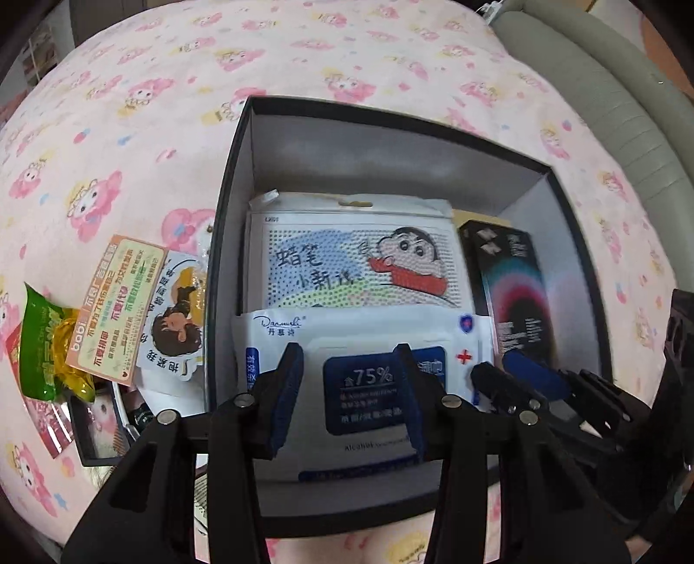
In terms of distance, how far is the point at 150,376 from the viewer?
0.128m

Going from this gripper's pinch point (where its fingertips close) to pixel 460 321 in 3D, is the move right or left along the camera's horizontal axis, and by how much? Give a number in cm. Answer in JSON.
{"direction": "right", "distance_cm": 7.4}

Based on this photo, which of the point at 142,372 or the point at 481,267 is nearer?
the point at 142,372

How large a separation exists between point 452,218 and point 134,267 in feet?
0.884

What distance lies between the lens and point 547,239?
0.737ft

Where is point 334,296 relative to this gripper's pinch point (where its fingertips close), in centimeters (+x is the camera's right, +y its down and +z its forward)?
(-0.7, -2.6, 4.3)

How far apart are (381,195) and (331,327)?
136 mm

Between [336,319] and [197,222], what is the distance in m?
0.151

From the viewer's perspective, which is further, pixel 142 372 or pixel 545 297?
pixel 545 297

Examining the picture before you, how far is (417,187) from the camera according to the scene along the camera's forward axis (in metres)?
0.234

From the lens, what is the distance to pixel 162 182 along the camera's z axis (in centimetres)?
20.0

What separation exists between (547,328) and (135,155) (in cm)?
48.3

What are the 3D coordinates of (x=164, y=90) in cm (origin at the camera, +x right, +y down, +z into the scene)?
(-26.8, -28.5, 24.4)

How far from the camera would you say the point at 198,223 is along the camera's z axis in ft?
0.647

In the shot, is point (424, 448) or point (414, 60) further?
point (414, 60)

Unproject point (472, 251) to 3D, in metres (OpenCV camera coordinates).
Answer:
(0.113, -0.027, 0.216)

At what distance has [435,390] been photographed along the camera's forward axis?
0.084 meters

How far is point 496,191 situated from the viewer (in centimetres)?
24.2

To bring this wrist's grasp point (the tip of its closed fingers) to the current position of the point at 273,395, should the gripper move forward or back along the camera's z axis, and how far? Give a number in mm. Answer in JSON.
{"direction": "back", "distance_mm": 50}

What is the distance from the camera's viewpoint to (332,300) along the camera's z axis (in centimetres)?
17.3

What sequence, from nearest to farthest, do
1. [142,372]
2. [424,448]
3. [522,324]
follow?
[424,448]
[142,372]
[522,324]

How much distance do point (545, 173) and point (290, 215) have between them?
0.881ft

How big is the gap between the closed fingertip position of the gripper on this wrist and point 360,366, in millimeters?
14

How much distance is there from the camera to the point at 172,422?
0.061 metres

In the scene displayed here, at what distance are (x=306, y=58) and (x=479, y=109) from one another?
32.3 cm

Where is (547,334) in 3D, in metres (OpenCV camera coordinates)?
(0.206, 0.053, 0.209)

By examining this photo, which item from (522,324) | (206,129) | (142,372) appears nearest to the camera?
(142,372)
